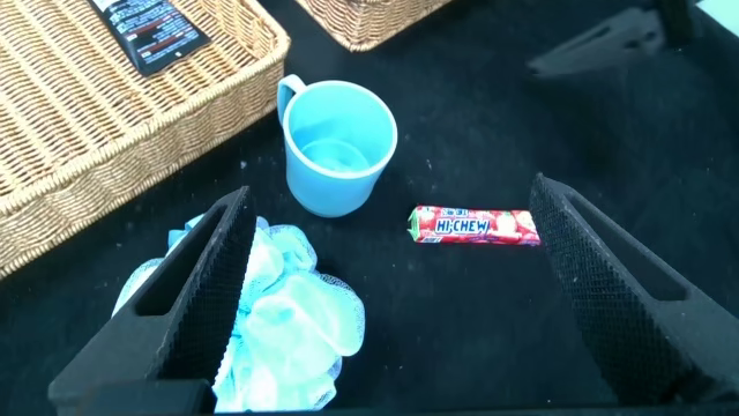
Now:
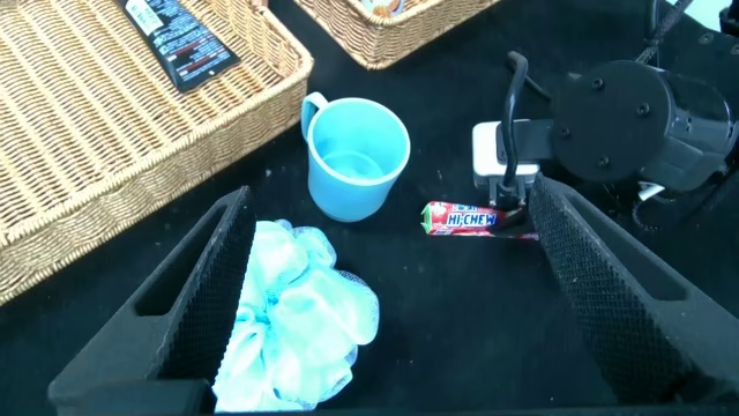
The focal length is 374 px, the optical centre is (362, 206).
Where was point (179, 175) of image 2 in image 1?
[141, 168]
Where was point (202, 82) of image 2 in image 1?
[168, 65]
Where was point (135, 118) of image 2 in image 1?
[91, 105]
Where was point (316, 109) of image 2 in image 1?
[293, 93]
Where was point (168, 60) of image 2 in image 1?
[127, 40]
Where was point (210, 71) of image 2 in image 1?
[177, 52]
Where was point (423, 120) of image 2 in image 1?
[410, 105]
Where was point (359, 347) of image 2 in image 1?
[344, 358]
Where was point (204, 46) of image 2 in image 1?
[169, 25]
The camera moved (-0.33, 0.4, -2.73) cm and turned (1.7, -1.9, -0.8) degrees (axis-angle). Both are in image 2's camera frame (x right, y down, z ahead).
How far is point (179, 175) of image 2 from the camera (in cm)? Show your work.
Same point in image 1: (141, 168)
Lens distortion: small
Without the rotation = (141, 168) rotated by (-1.7, 1.9, 0.8) degrees = (158, 177)
Shift in x = 158 - 179 = -21 px
Pixels from centre = 158 - 362 = -204 px
Depth = (focal length × move right - pixels from centre × move ahead) / shift = (374 × (-0.33) - (-204) × (-2.73)) / (-21) = (-123.42 - 556.92) / (-21) = -680.34 / (-21) = 32.4 cm
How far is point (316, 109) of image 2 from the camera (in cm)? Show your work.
Same point in image 1: (293, 93)
Lens distortion: small
Without the rotation = (293, 93) rotated by (-1.7, 1.9, 0.8) degrees = (308, 105)
Shift in x = 308 - 316 = -8 px, too small to triangulate
Depth by eye ≈ 31.3 cm
